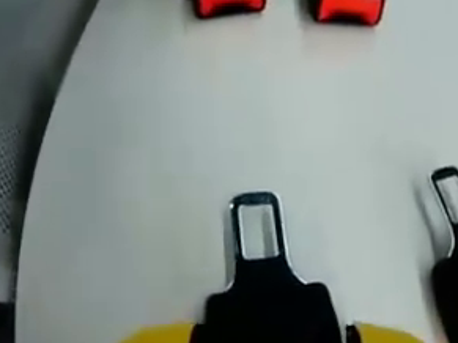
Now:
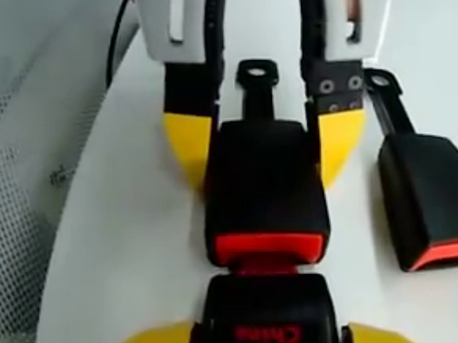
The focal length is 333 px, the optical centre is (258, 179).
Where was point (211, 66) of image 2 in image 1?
out of view
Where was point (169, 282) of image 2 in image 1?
[160, 34]
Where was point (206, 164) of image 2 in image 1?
out of view
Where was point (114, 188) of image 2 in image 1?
[126, 2]
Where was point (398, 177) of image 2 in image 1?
out of view
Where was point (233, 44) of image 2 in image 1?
out of view
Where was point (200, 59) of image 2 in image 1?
out of view
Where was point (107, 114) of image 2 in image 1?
out of view
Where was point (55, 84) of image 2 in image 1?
out of view
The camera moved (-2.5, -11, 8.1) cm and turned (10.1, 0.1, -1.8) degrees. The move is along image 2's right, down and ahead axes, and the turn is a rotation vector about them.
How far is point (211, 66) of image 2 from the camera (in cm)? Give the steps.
Match in image 1: out of view, so can't triangulate
Depth ≈ 12.6 cm
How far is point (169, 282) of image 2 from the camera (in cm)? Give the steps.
Match in image 1: (160, 34)
Lens distortion: too large to triangulate
Depth ≈ 14.0 cm
